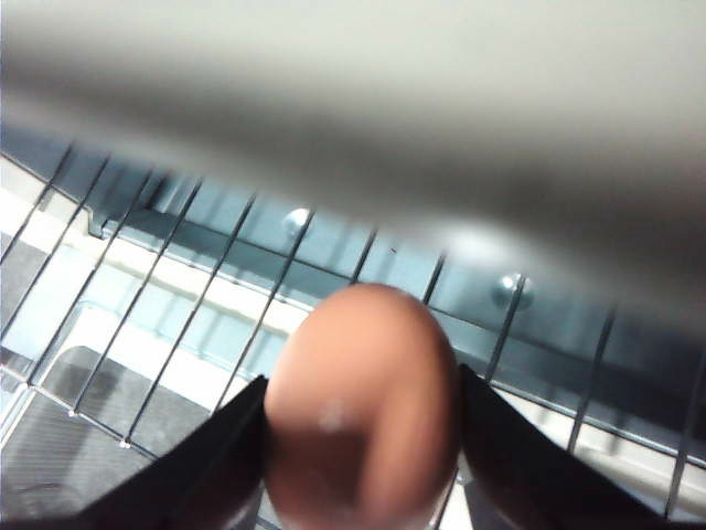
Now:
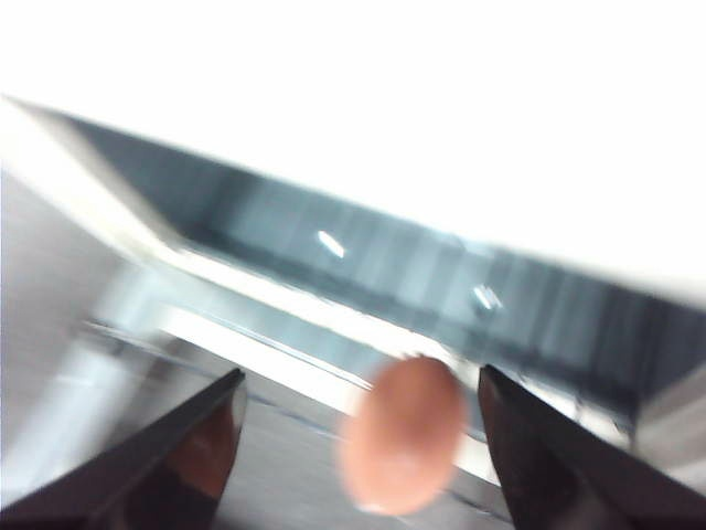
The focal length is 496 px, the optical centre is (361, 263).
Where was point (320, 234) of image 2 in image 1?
[289, 207]
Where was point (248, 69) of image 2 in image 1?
out of view
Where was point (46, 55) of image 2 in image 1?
out of view
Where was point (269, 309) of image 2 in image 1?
[222, 310]
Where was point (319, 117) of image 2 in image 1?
out of view
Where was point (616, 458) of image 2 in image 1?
on the gripper
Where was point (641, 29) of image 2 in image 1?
out of view
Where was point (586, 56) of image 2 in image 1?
out of view
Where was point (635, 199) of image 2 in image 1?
out of view
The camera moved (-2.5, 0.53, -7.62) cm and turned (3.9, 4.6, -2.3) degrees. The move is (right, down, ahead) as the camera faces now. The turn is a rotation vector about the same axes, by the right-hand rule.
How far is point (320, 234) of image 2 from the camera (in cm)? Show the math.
Match in image 1: (289, 207)
Lens distortion: small
With the camera's turn undone = (289, 207) rotated by (-3.9, -4.6, 2.3) degrees = (250, 237)
Parallax in x = 250 - 320 = -70 px
Pixels from centre = 250 - 361 = -111 px
Depth = (focal length * move right - pixels from centre * move ahead) / parallax = (496 * (-2.5) - (-111) * (-7.62)) / (-70) = (-1240 - 845.82) / (-70) = -2085.82 / (-70) = 29.8 cm
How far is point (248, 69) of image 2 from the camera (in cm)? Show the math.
Match in image 1: out of view, so can't triangulate
Depth by eye: about 11.0 cm
